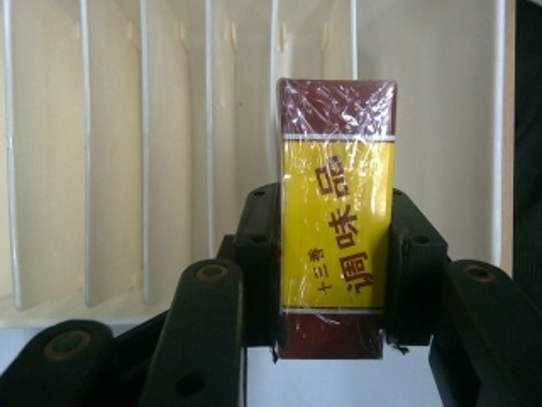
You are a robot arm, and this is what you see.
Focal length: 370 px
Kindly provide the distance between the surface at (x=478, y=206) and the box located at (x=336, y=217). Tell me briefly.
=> Straight line: 7.0 cm.
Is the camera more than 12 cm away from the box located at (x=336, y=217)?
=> no
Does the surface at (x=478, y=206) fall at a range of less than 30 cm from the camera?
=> yes
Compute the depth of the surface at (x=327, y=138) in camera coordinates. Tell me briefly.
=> 7.6 cm, roughly.
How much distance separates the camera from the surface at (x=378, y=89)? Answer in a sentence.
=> That's 7.7 cm.
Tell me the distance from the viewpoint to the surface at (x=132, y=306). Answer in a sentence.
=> It's roughly 16.0 cm from the lens.
